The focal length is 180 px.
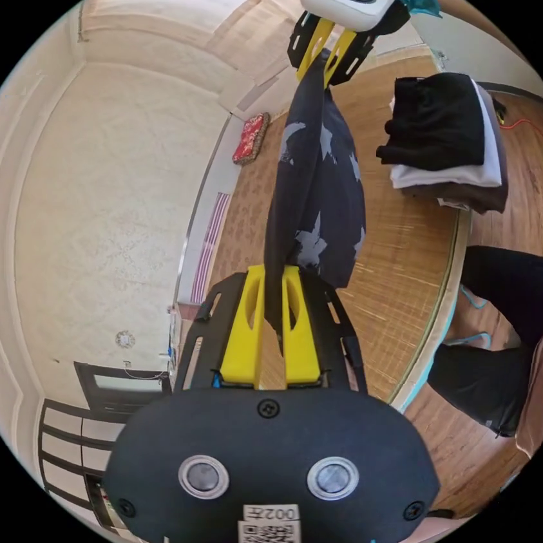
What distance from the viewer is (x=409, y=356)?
429 millimetres

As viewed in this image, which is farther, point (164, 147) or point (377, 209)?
point (164, 147)

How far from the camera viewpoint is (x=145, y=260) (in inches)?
65.53

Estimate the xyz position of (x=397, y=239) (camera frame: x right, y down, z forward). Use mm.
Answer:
(431, -106, 530)

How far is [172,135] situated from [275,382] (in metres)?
2.344

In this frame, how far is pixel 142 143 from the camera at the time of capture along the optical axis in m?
1.283

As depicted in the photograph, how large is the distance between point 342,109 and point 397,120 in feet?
2.641

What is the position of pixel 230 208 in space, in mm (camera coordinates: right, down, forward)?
(-447, -688, 1895)

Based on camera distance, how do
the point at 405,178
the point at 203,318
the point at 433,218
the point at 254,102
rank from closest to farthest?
the point at 203,318
the point at 405,178
the point at 433,218
the point at 254,102

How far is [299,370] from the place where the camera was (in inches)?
2.54

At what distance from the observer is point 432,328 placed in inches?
15.43

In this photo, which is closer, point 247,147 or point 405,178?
point 405,178

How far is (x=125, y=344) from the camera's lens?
170.7 cm

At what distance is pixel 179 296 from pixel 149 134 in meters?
1.807

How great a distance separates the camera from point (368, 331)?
566mm

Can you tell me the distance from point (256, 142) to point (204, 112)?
77.8 centimetres

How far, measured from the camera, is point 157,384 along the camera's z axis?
2069 millimetres

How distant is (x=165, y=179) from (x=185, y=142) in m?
0.452

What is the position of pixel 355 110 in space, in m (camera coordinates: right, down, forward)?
(0.465, -0.897, 0.706)

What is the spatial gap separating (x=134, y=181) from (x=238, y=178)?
114.1 cm

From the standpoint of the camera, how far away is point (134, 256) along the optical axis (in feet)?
5.205

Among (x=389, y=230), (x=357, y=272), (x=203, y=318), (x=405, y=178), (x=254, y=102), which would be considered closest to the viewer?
(x=203, y=318)

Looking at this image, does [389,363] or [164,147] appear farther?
[164,147]
